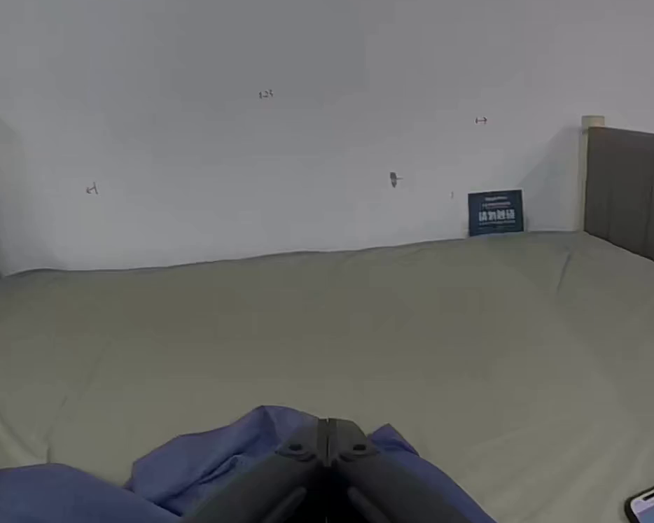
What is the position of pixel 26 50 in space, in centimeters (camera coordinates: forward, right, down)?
(98.8, -104.5, -71.7)

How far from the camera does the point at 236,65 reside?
101.6 centimetres

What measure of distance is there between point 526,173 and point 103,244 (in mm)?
1389

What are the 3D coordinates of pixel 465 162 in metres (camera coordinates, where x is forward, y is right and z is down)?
(1.086, 0.403, -0.285)

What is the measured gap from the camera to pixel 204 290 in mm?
941

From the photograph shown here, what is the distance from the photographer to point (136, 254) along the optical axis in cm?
122.5

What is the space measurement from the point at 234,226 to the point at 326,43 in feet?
1.959

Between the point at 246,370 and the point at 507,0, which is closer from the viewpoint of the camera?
the point at 246,370

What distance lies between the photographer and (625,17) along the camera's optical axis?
34.65 inches

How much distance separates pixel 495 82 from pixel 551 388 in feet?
2.916

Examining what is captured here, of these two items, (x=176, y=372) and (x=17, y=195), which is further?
(x=17, y=195)

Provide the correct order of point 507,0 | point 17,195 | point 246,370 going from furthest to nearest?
point 17,195, point 507,0, point 246,370

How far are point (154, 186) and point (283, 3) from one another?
26.23 inches

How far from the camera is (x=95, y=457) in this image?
422 millimetres

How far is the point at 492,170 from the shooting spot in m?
1.088

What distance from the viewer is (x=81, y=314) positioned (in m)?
0.853

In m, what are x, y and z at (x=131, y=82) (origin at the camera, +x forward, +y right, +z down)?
(1.035, -0.594, -0.539)

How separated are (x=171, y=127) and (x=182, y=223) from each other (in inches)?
11.67

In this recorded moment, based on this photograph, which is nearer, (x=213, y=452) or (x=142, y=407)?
(x=213, y=452)

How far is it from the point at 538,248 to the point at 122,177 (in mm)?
1235

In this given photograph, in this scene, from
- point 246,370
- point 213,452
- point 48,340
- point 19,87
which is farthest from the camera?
point 19,87

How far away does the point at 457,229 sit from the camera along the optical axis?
3.785ft

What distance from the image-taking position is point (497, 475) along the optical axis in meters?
0.363
